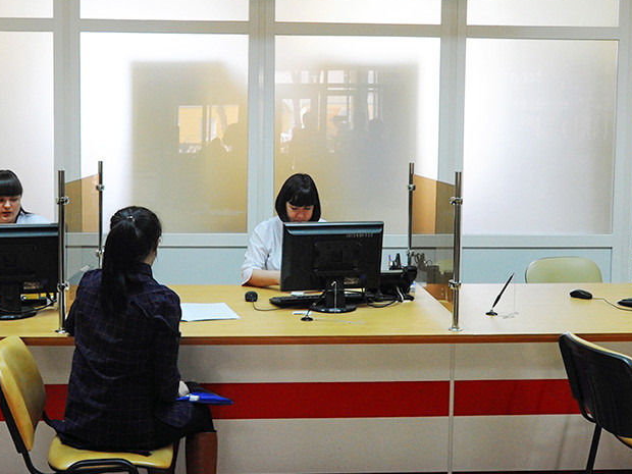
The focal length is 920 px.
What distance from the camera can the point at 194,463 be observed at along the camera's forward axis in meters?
3.20

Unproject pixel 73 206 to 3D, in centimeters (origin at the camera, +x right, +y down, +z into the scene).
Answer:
(-105, -13, 395)

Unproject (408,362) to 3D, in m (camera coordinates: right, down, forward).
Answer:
(0.36, 0.49, 3.63)

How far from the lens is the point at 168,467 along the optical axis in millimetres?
2952

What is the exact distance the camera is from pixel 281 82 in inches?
236

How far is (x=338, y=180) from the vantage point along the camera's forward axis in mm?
6097

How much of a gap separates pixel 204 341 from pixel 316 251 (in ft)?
2.46

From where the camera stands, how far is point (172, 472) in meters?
3.23

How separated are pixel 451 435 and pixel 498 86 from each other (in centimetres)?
309

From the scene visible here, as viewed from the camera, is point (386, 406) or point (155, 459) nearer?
point (155, 459)

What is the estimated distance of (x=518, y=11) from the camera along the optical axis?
6.09 metres

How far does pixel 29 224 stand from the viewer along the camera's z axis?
12.2ft

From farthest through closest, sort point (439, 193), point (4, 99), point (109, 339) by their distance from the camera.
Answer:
point (4, 99), point (439, 193), point (109, 339)

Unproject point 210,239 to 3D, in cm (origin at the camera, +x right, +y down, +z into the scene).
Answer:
(-70, 1, 602)

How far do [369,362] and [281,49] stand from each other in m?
2.95

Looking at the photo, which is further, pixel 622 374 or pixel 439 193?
pixel 439 193

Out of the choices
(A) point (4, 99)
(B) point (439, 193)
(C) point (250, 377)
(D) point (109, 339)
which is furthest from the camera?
(A) point (4, 99)

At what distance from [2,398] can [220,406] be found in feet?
3.44

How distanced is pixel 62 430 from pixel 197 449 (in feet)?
1.58

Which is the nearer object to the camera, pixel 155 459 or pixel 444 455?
pixel 155 459

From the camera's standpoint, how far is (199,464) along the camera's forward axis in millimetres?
3194

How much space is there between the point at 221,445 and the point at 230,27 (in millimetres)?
3166

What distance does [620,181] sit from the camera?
6.23 m
